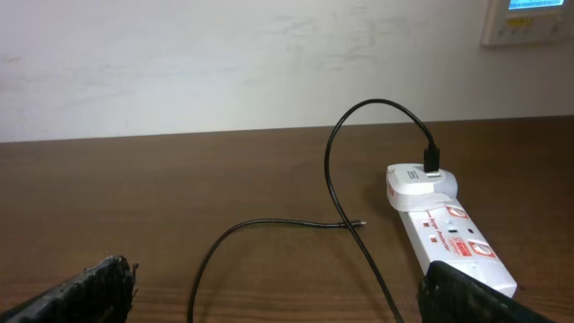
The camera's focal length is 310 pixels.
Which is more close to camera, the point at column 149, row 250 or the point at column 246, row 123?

point at column 149, row 250

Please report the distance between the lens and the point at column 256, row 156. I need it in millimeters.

528

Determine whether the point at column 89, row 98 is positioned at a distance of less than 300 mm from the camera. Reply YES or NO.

NO

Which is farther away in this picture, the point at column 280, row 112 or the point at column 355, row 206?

point at column 280, row 112

